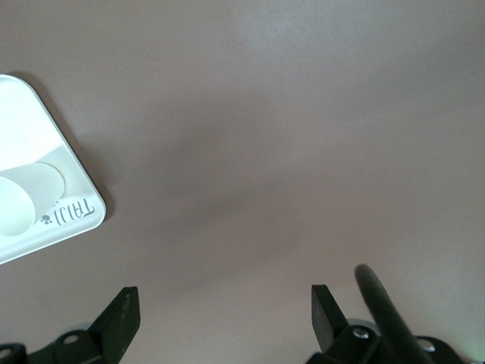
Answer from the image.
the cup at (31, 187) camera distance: 33.0 cm.
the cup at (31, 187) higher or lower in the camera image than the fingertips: Higher.
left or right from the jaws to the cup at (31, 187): Left.
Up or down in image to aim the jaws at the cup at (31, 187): Up.
